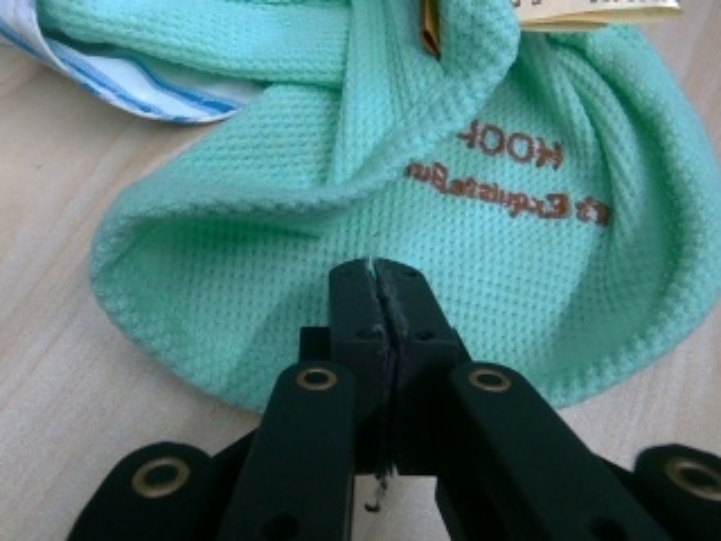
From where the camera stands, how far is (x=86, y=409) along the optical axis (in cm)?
9.9

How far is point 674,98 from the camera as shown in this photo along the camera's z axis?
0.133 m

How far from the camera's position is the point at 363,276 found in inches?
3.68

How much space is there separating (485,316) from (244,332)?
0.058m

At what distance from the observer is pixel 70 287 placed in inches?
4.19

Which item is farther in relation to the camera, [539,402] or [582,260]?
[582,260]

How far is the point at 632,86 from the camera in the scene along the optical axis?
131 millimetres

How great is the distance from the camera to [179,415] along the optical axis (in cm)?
10.2

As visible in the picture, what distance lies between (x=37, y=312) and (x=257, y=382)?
0.056 meters

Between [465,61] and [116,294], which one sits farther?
[465,61]

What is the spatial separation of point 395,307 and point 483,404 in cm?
2.4

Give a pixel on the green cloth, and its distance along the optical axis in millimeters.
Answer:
(438, 215), 121 millimeters

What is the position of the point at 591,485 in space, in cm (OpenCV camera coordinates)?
(2.4, 2.2, 5.2)

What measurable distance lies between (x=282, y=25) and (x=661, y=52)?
11.9 cm

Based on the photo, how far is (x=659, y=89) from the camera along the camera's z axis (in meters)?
0.132

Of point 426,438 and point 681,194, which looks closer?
point 426,438

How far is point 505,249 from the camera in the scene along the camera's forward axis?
12.6 centimetres

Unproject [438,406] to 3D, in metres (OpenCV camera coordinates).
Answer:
(0.012, 0.021, 0.076)
